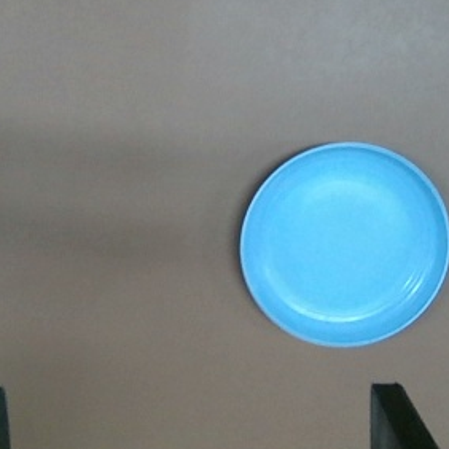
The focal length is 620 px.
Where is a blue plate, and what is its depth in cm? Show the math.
Location: (346, 230)
Edges: (345, 144), (345, 346)
Size in pixels = 346 - 144 = 202 px
Actual size ≈ 19.6 cm
Distance from the camera = focal length · actual size / size in pixels = 620 · 19.6 / 202 = 60.2 cm
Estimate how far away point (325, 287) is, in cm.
60.3
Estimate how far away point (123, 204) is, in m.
0.599
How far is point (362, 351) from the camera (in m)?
0.619
